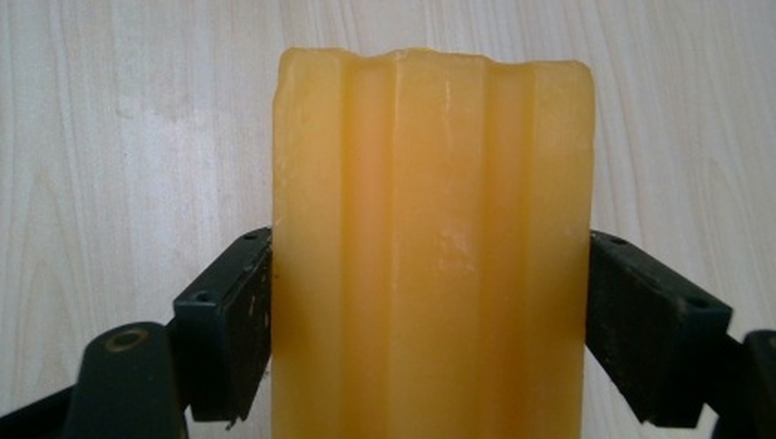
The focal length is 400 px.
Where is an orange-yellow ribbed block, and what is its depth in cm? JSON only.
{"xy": [434, 141], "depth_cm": 7.9}
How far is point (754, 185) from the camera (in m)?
0.227
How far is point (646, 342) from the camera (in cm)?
7.0
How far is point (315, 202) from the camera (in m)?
0.081
